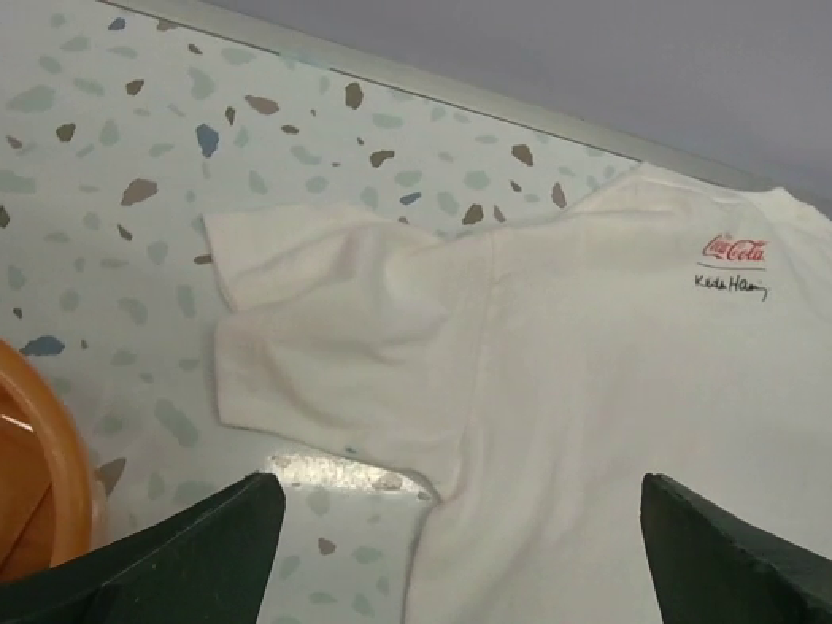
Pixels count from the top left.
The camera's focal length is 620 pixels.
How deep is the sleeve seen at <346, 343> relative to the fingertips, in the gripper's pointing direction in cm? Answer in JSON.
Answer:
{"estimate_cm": 19.7}
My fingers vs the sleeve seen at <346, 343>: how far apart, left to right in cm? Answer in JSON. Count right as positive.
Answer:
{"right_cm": -8.2}
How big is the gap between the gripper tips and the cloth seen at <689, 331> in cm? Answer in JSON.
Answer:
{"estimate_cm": 38.9}
